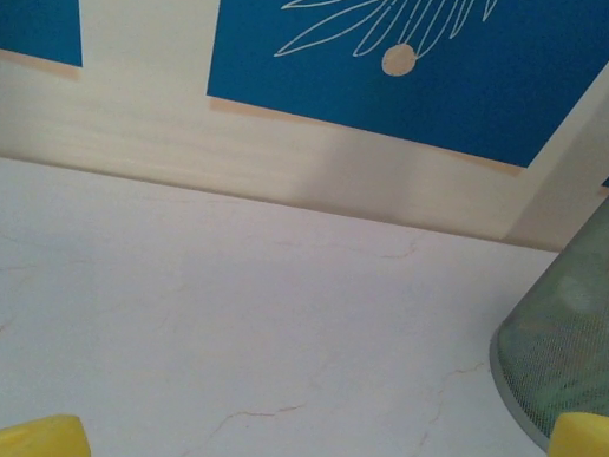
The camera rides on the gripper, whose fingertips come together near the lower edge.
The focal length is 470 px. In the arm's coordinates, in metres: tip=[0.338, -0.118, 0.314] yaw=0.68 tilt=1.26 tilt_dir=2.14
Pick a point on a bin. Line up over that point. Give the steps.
Bin: at (606, 337)
Spot straight below the gripper: below the picture
Offset right in the picture ≈ 0.289 m
Offset up in the picture ≈ 0.182 m
Picture right, in the arm's axes = (cos(yaw), sin(yaw)) = (cos(0.68), sin(0.68)) = (0.778, 0.629)
Picture up, in the arm's axes = (-sin(yaw), cos(yaw)) = (-0.629, 0.778)
Move = offset right × picture right + offset up × picture up = 0.289 × (0.778, 0.629) + 0.182 × (-0.629, 0.778) = (0.110, 0.323) m
New position = tip + move = (0.338, -0.118) + (0.110, 0.323) = (0.448, 0.205) m
Length of the move = √(0.110² + 0.323²) = 0.341 m
Already lined up (within 0.02 m)? 0.341 ≥ 0.02, so no
